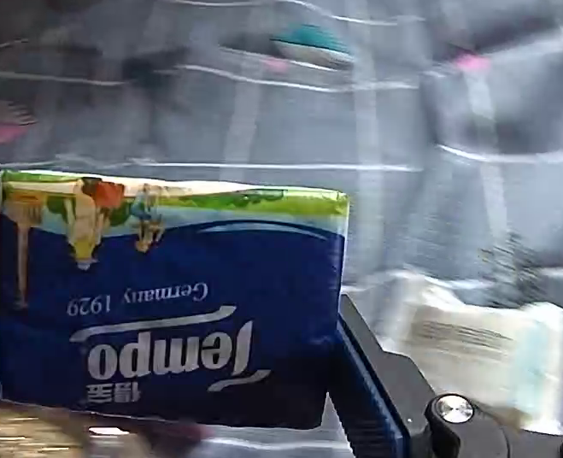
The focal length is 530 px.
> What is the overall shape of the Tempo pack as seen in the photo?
Roughly rectangular
> What's the depth to the spot at (545, 380) (cm)? No need to be exact. Number only.
27
> what is distance of the blue Tempo tissue pack seen at (166, 300) to the camera
Report lengths in cm. No need to be exact. Number only.
9
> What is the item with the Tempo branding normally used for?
It holds tissues used for wiping the face, nose or hands.
> What depth would a depth sensor at the camera report for the spot at (84, 291) (cm)? No need to be exact. Number only.
9
> What's the distance from my viewpoint to the spot at (295, 40) (cm)? No need to be exact. Number only.
49
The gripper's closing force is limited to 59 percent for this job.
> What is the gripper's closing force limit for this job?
The closing force is limited to 59 percent.
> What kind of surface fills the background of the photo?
Grey fabric with white lines
